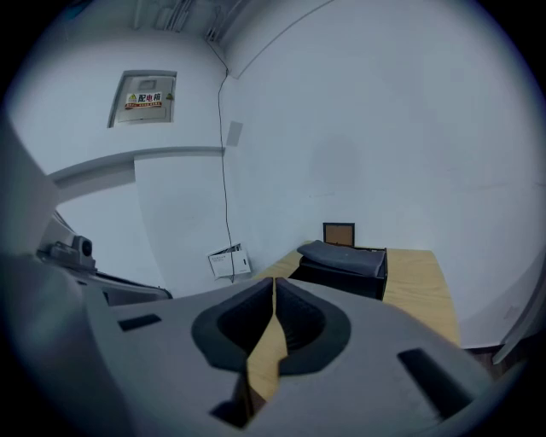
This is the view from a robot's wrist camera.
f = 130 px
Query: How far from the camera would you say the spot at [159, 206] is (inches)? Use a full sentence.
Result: The spot at [159, 206] sits 26.4 inches from the camera.
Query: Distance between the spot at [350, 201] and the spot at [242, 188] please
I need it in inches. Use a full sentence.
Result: Going straight from the spot at [350, 201] to the spot at [242, 188] covers 31.2 inches.
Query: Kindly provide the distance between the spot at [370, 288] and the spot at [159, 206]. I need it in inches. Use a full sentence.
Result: The 3D distance between the spot at [370, 288] and the spot at [159, 206] comes to 43.1 inches.
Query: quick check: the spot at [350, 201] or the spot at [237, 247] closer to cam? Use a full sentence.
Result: Of the spot at [350, 201] and the spot at [237, 247], the lower depth value goes to the spot at [350, 201].
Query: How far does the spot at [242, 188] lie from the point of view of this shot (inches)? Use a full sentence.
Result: Relative to the camera, the spot at [242, 188] sits at a depth of 40.0 inches.
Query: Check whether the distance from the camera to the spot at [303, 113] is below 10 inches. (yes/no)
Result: no
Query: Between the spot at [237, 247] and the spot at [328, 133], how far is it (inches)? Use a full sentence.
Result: The spot at [237, 247] lies at a distance from the spot at [328, 133] of about 40.1 inches.
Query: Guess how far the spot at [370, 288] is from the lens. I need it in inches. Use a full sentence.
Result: Seen from the camera, the spot at [370, 288] lies at a depth of 9.8 inches.
